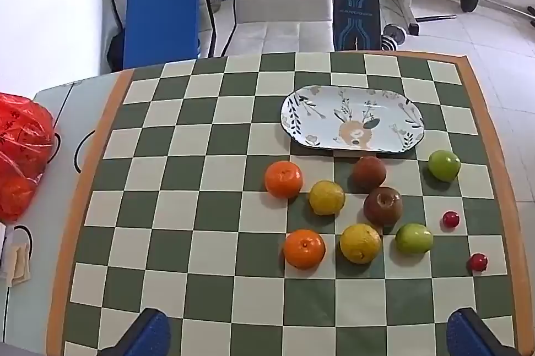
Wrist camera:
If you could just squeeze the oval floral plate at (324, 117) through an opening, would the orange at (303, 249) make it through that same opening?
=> Yes
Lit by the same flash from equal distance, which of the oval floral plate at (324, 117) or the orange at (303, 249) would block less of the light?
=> The orange
